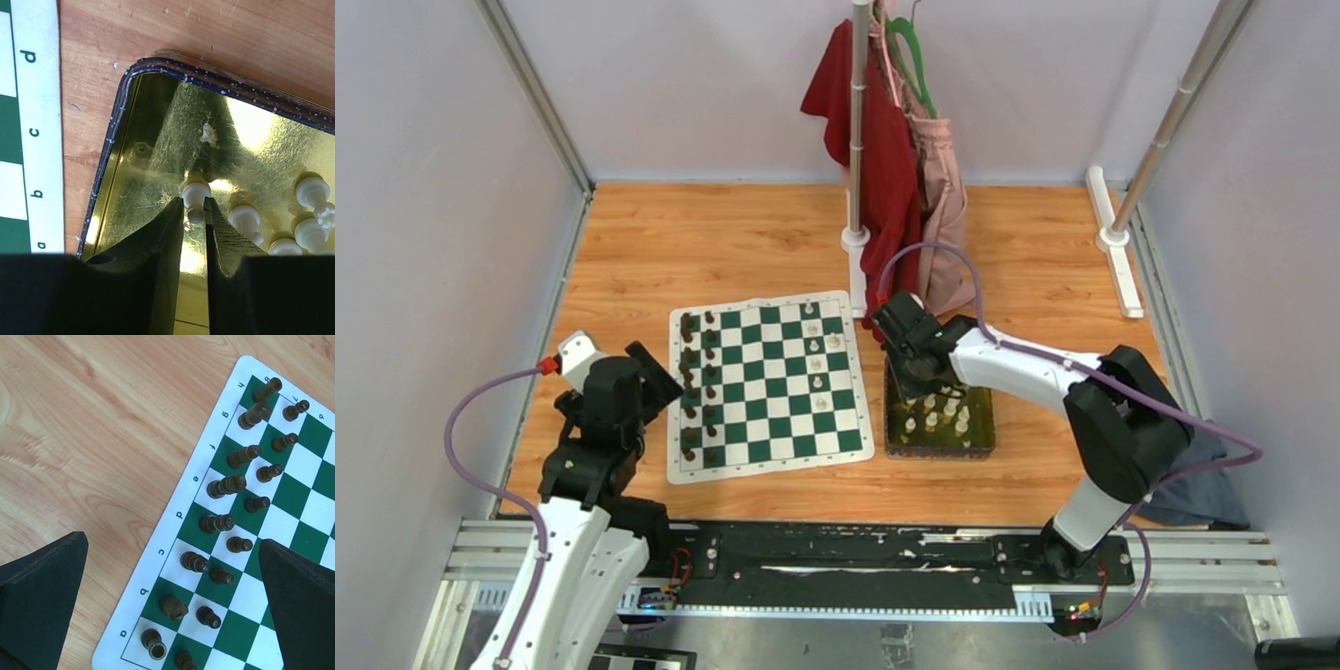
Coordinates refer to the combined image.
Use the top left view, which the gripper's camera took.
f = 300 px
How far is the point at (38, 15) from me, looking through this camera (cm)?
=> approximately 13.7 centimetres
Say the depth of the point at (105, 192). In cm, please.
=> approximately 17.1 centimetres
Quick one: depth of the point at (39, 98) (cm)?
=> approximately 15.5 centimetres
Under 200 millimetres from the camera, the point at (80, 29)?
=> yes
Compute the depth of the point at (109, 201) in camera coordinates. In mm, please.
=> approximately 174 millimetres
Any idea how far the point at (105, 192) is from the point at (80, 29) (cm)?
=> approximately 8.2 centimetres
